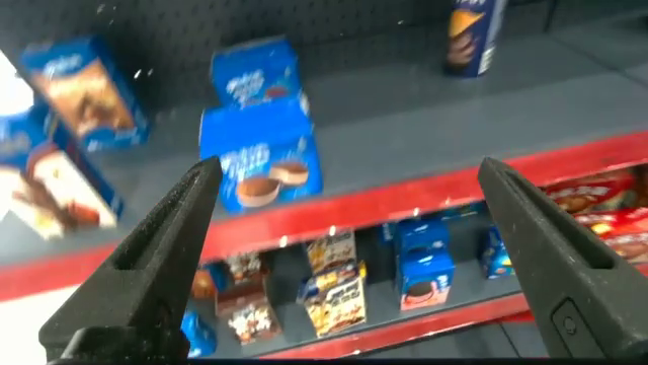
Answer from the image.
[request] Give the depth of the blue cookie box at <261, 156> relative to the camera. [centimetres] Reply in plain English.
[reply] From the viewpoint of this photo, the blue cookie box at <261, 156> is 31.5 cm away.
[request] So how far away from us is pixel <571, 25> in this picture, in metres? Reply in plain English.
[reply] Pixel <571, 25> lies at roughly 0.598 m from the camera.
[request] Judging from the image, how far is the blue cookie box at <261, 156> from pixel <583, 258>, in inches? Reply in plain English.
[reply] A string stretched from the blue cookie box at <261, 156> to pixel <583, 258> would measure 10.5 in.
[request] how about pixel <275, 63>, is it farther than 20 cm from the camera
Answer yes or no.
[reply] Yes
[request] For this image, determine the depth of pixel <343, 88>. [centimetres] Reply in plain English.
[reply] Relative to the camera, pixel <343, 88> sits at a depth of 52.9 cm.
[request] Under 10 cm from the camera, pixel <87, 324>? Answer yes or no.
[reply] Yes
